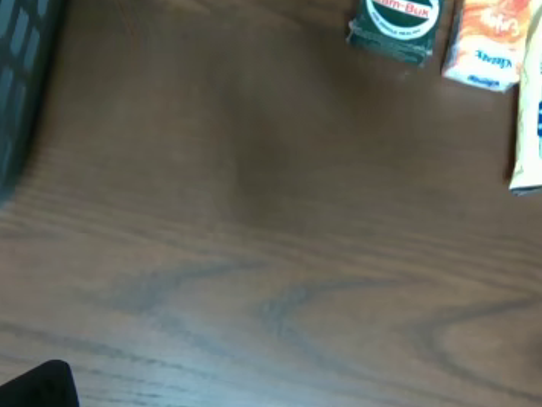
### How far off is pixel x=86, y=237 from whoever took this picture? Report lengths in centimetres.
35.1

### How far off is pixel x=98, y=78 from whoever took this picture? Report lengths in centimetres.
36.9

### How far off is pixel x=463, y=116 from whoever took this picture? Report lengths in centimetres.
37.4

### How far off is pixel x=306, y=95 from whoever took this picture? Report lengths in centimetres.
37.2

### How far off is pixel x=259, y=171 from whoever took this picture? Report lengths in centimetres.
36.2

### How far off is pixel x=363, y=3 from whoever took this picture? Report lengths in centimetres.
36.0

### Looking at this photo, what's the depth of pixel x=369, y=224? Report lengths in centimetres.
35.8

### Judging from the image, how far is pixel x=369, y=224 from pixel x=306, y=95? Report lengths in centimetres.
10.7

